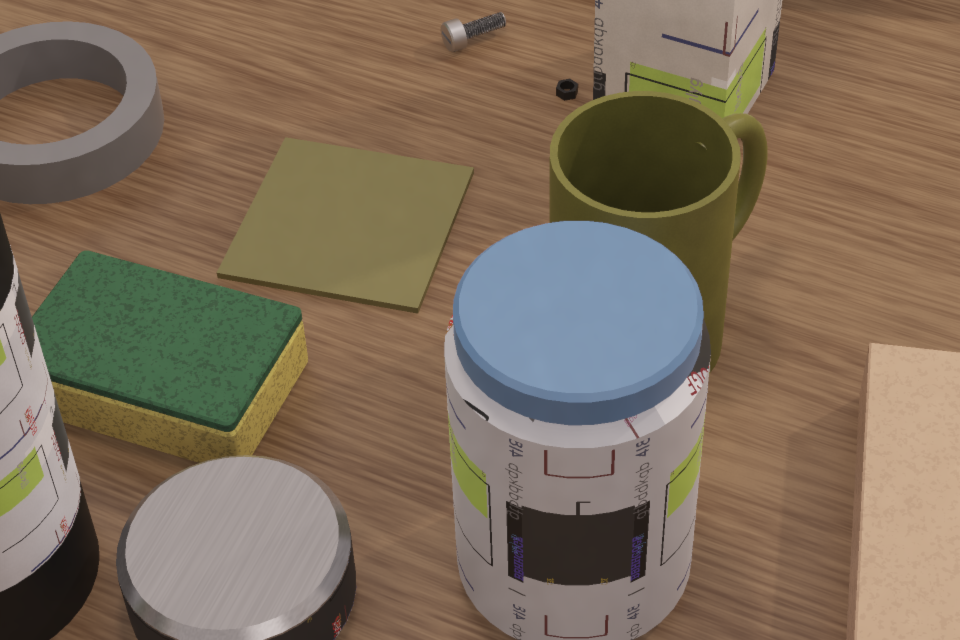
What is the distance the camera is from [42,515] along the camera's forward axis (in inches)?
25.37

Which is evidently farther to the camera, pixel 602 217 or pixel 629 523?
pixel 602 217

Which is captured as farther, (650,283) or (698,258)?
(698,258)

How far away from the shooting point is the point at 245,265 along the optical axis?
80.9cm

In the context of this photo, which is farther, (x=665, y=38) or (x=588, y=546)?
(x=665, y=38)

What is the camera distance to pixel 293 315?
0.747m

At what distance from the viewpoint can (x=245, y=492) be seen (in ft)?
2.240

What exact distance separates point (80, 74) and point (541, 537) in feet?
1.330

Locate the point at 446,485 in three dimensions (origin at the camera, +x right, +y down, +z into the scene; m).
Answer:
(-0.013, 0.065, 0.727)

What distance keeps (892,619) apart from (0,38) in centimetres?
50.9

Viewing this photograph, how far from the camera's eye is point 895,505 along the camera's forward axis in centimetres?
67.2

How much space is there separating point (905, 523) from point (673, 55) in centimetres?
25.6

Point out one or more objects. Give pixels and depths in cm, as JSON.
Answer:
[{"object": "jar", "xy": [576, 430], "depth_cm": 58.1}, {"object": "nut", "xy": [567, 93], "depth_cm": 88.0}]

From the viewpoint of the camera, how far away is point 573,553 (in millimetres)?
622

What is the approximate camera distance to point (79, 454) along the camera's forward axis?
743 millimetres

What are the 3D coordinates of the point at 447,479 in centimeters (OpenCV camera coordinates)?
(-1.3, 6.3, 72.9)

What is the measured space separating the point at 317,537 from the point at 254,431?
0.263ft

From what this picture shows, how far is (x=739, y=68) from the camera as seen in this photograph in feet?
2.725
